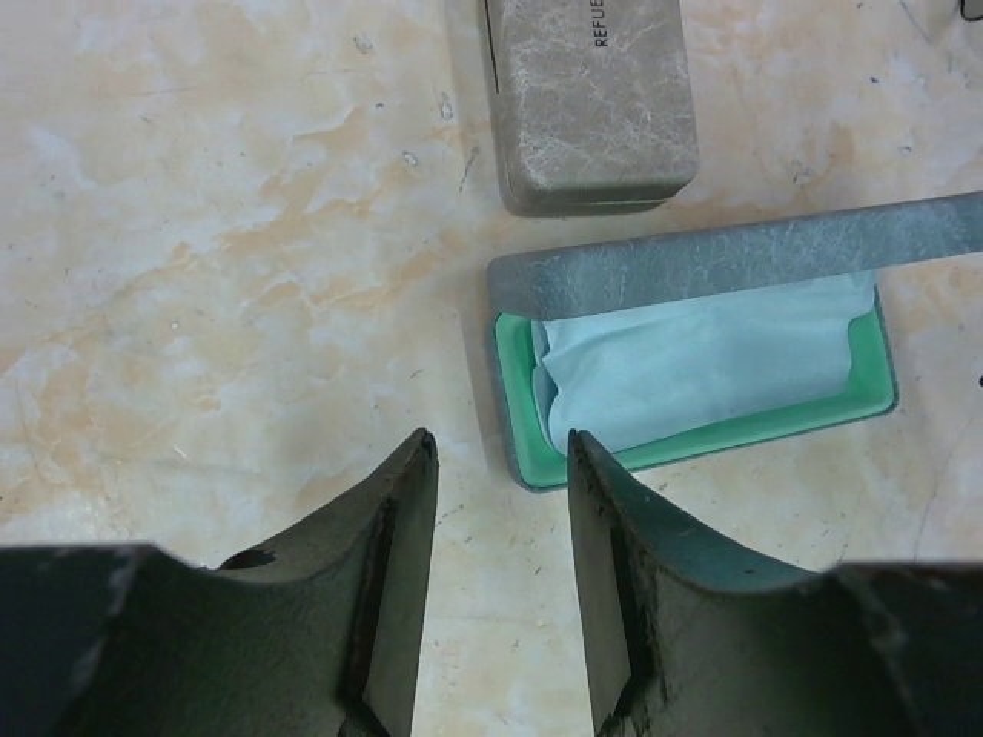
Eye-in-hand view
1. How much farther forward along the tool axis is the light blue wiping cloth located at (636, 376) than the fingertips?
2.5 inches
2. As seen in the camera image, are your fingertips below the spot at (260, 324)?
yes
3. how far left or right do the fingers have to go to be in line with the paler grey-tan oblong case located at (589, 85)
1.1 inches right
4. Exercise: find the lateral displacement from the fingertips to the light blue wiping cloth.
2.0 inches right
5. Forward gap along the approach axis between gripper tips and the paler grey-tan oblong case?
4.8 inches
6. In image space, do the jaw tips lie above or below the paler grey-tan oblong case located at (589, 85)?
below
